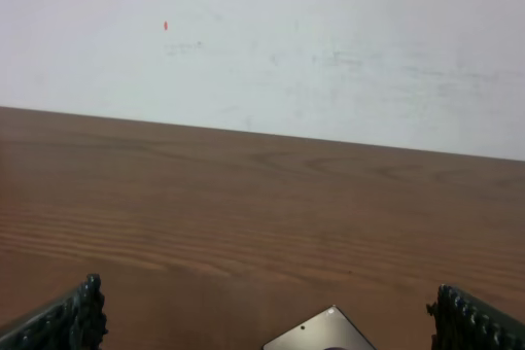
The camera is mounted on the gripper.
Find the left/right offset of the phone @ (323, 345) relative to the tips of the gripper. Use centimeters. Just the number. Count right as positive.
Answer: 3.6
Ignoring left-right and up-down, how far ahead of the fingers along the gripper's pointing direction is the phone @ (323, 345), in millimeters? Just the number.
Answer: 105
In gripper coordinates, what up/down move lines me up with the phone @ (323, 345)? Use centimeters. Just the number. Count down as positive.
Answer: 15.0
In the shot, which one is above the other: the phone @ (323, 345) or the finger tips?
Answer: the finger tips
